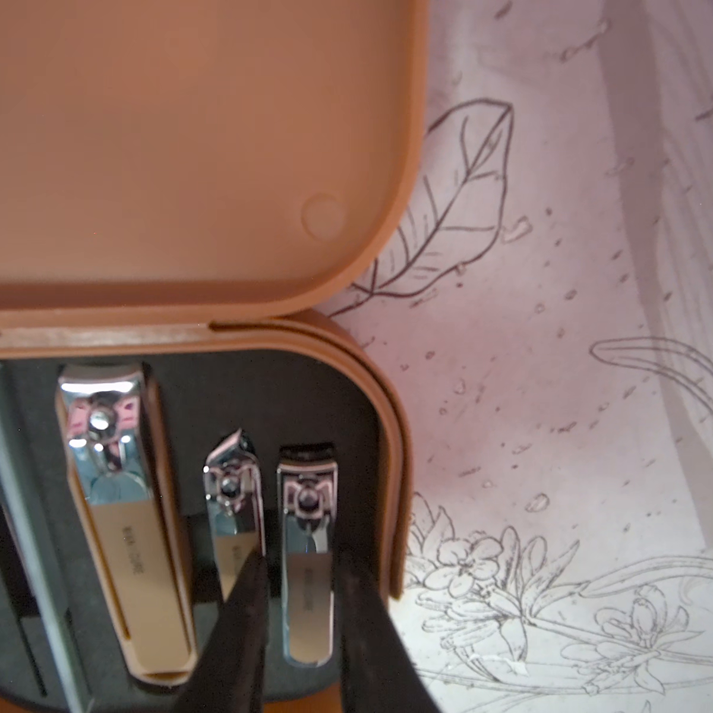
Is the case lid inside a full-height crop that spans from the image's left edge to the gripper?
yes

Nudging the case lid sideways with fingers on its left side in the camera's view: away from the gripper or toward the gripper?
toward the gripper

